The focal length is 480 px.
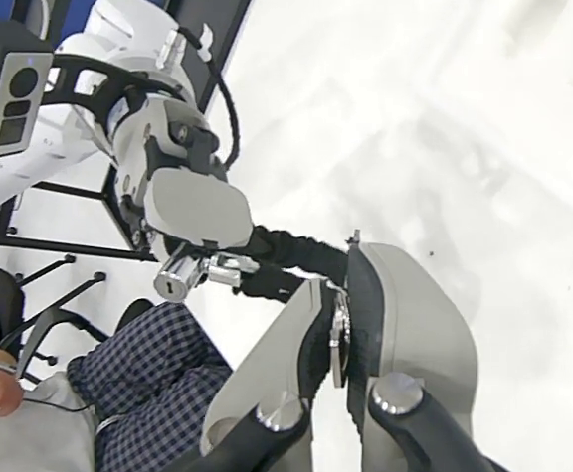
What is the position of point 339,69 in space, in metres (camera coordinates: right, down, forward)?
(0.062, -0.201, 0.582)

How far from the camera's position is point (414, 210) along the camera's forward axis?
0.478 m

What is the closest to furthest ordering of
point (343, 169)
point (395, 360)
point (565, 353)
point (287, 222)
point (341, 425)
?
point (395, 360) → point (565, 353) → point (341, 425) → point (343, 169) → point (287, 222)

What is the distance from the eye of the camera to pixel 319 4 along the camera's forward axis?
0.622 metres

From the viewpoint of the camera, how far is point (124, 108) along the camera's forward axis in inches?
13.18

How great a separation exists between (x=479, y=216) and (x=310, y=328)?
361 mm

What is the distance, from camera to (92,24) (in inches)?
15.83

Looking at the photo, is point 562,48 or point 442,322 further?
point 562,48

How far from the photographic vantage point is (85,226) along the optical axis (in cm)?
271.1

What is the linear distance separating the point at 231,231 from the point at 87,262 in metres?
2.570

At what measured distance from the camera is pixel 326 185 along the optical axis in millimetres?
576

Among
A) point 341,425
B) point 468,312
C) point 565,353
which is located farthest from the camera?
point 341,425

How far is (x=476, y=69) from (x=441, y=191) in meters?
0.116

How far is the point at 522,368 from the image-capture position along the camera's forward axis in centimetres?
37.3

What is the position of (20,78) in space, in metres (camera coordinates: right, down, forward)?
(-0.134, -0.079, 0.261)

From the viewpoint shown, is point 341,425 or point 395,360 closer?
point 395,360

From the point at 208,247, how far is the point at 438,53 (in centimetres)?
31.7

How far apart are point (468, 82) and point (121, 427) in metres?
0.910

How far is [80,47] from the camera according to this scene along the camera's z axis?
1.292 ft

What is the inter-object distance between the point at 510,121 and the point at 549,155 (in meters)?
0.047

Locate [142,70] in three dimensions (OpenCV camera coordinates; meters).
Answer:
(-0.099, -0.114, 0.352)

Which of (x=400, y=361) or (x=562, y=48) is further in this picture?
(x=562, y=48)

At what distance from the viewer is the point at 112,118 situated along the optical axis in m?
0.346
